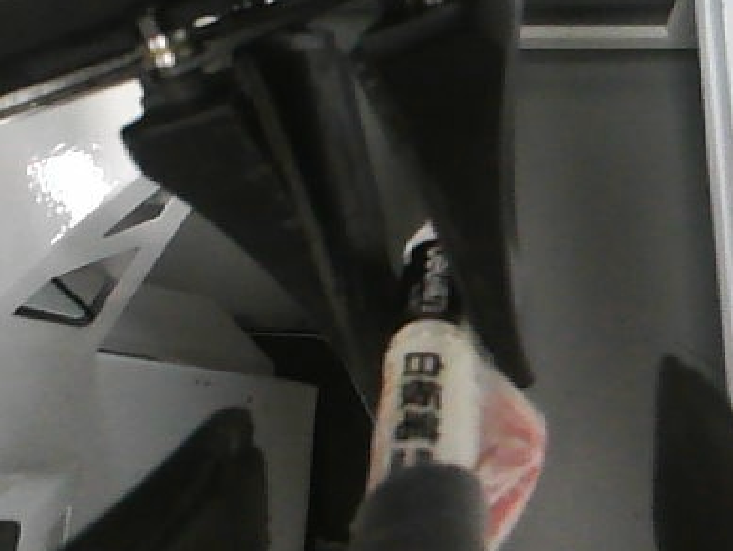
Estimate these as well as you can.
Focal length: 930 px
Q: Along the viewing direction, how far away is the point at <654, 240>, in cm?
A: Somewhere near 118.7cm.
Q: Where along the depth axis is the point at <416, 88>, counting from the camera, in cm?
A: It's about 13.3cm away.
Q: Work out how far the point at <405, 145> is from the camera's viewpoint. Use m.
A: 0.139m or so.
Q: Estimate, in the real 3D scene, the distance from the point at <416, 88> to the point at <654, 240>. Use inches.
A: Somewhere around 44.0in.
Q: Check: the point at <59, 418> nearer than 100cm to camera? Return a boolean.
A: True
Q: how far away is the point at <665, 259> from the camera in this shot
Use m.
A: 1.180m.
